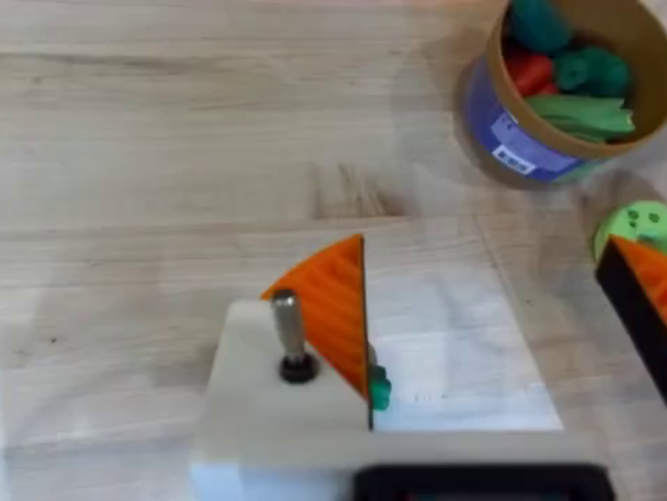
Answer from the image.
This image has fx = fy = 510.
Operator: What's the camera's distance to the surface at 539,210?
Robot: ~17.1 inches
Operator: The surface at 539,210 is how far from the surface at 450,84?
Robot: ~5.7 inches
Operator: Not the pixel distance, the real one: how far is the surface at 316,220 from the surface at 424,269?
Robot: ~3.7 inches
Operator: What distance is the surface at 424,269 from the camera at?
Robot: ~15.8 inches
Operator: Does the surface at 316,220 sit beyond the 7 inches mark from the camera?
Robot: yes
